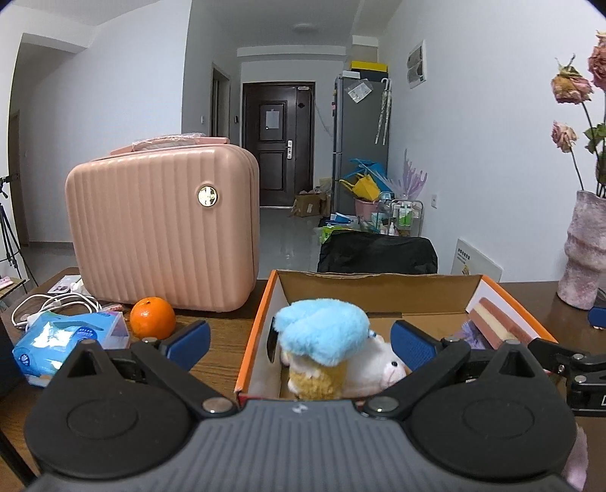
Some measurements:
Question: Which is closer to the camera if you compare the point at (269, 204) and the point at (365, 182)? Format: JSON
Answer: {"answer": "point at (365, 182)"}

Question: Determine whether the point at (469, 237) is located at a distance greater than 2 meters from the camera. Format: JSON
Answer: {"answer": false}

Question: Nearer to camera: the point at (205, 225), or the point at (110, 100)? Format: JSON
Answer: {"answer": "point at (205, 225)"}

Question: What distance separates the point at (97, 106) from the camera? (Unit: m) Format: JSON
Answer: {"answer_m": 2.08}

Question: The point at (221, 50) closer than 1 meter to the lens? Format: JSON
Answer: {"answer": false}

Question: Now find how far the point at (110, 100) is from the point at (469, 237). (Unit: m) Format: JSON
Answer: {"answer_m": 3.25}

